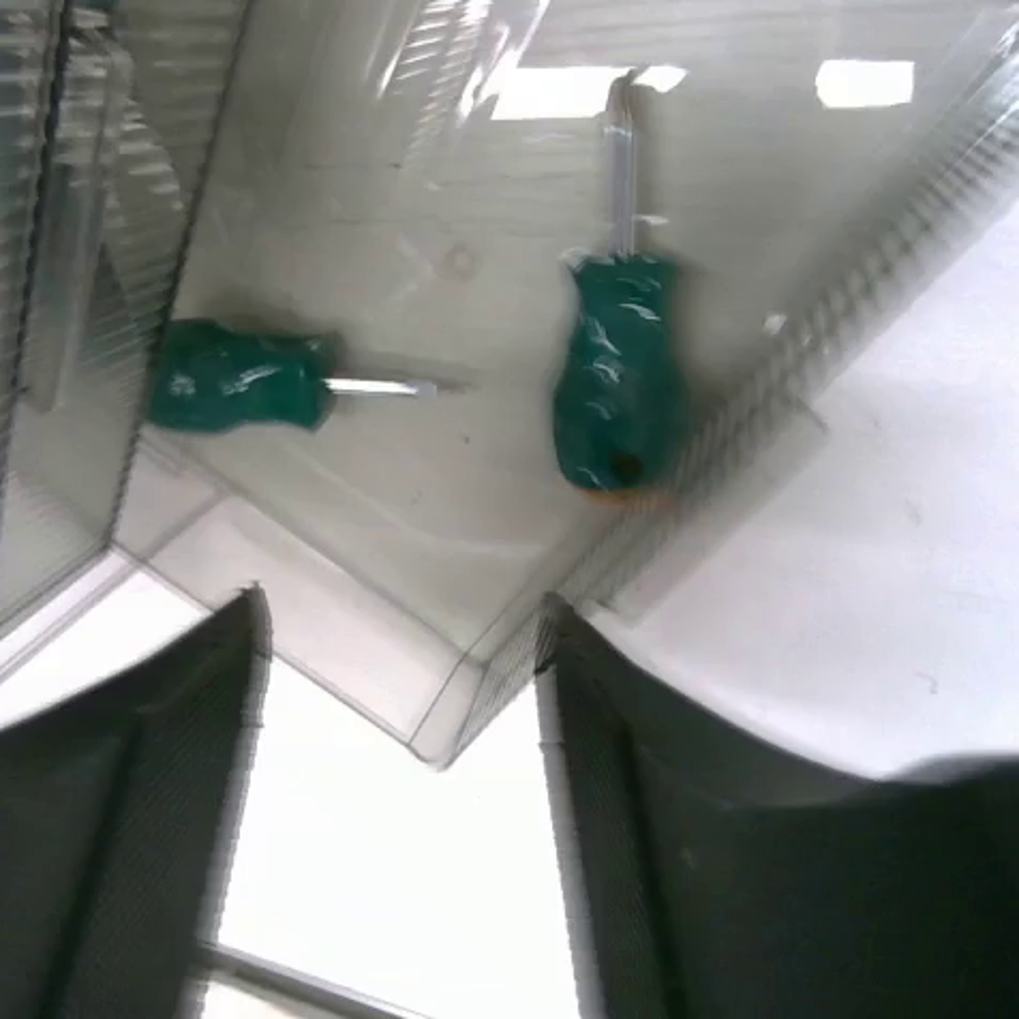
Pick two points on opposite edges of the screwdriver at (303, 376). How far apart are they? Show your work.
True size ≈ 2.7 cm
Edges: (297, 425), (309, 336)
Size in the image = sqrt((309 - 297)^2 + (425 - 336)^2) = 90 px
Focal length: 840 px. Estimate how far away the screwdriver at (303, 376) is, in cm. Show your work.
Depth = focal length * true size / size in the image = 840 * 2.7 / 90 = 25.2 cm
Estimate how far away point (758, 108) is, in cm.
18.7
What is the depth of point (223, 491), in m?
0.299
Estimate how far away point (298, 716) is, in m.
0.343
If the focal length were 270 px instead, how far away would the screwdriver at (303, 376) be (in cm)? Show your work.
Depth = focal length * true size / size in the image = 270 * 2.7 / 90 = 8.1 cm
